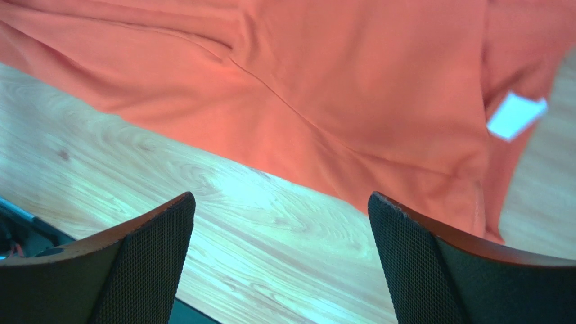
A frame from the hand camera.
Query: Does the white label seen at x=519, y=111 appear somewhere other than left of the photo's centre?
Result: yes
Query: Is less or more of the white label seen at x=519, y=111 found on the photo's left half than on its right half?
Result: less
